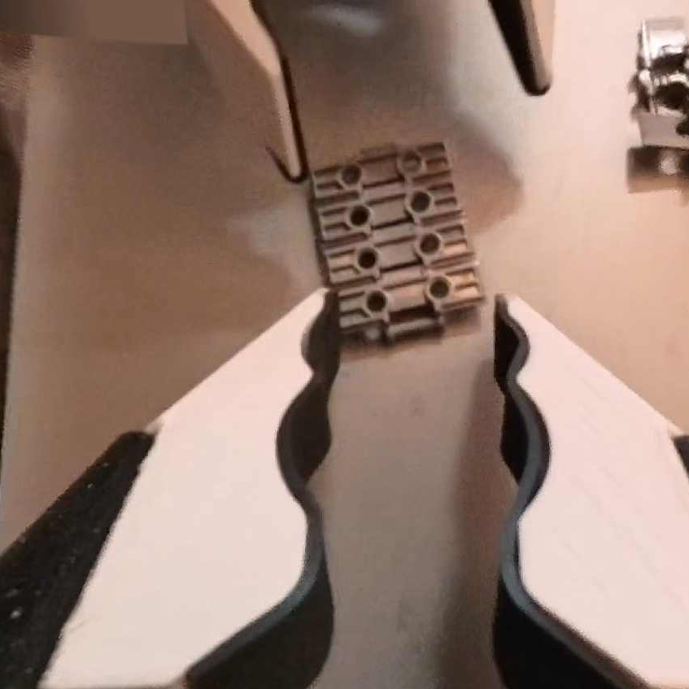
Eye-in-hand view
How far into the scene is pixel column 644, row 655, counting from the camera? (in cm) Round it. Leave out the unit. 6
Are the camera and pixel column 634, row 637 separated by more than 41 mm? Yes.
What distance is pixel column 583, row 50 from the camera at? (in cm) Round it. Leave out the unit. 18
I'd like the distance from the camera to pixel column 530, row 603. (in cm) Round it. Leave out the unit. 7
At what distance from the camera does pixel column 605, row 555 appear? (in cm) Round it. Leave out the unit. 7
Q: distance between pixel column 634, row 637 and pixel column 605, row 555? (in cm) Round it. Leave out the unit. 1
